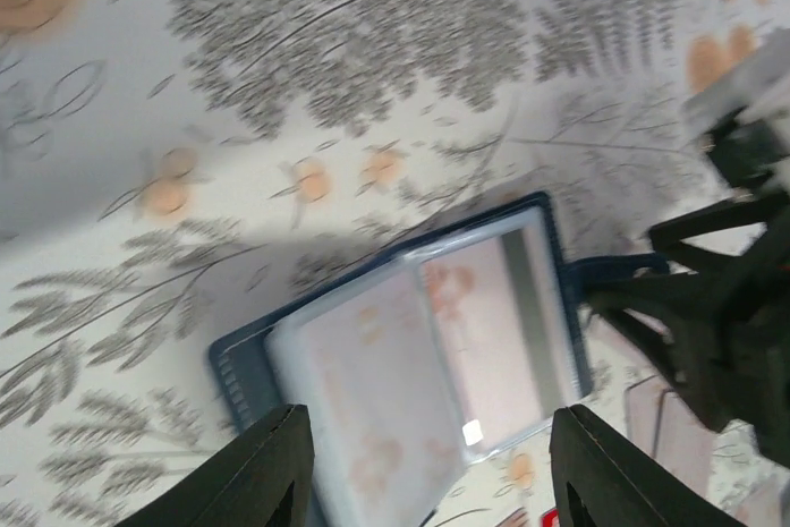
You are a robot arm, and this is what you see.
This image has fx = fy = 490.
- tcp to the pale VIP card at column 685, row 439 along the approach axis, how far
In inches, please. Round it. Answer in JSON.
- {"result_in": 6}
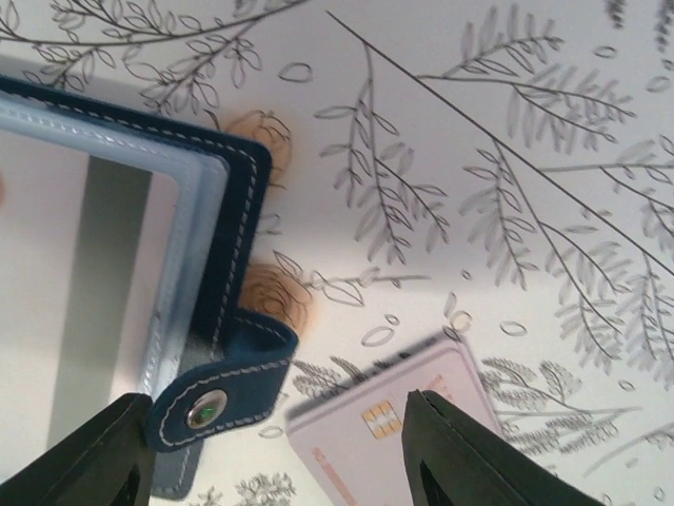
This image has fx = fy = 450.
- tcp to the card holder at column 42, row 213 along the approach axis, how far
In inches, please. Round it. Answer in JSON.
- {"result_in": 1}
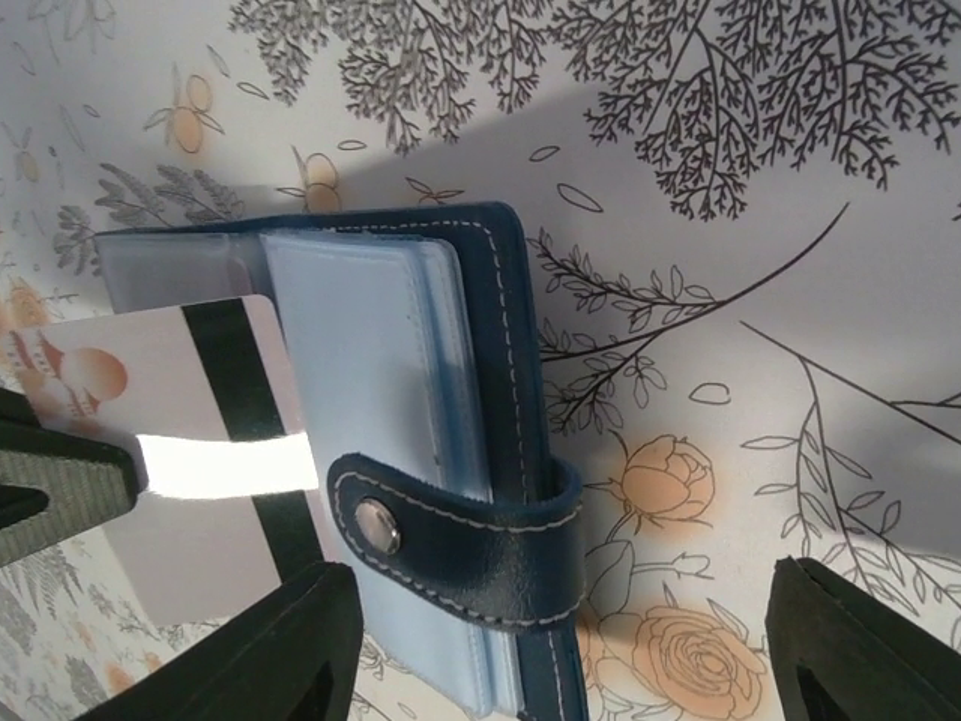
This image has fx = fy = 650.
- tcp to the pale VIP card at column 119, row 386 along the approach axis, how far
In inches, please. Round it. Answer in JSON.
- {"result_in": 2}
